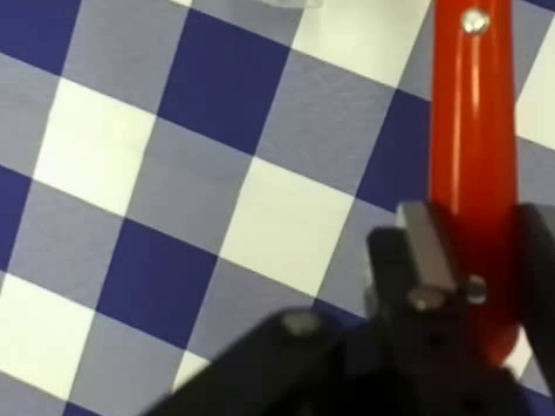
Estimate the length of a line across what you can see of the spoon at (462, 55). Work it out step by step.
True size: about 1.6 cm
Edges: (432, 56), (512, 54)
Apparent size = sqrt((512 - 432)^2 + (56 - 54)^2) = 80 px
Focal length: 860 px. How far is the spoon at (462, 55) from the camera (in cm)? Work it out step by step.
Depth = focal length * true size / apparent size = 860 * 1.6 / 80 = 17.2 cm
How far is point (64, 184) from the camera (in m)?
0.34
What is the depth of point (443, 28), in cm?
17.4
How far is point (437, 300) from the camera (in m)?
0.13
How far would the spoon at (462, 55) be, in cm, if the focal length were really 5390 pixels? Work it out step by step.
Depth = focal length * true size / apparent size = 5390 * 1.6 / 80 = 107.8 cm
